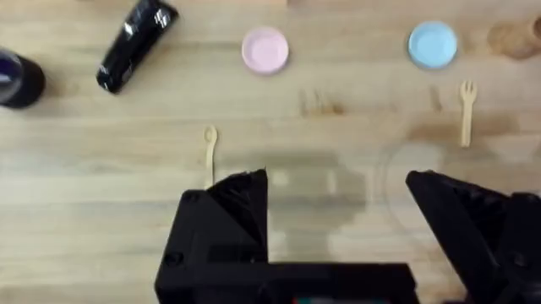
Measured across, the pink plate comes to 3 inches.
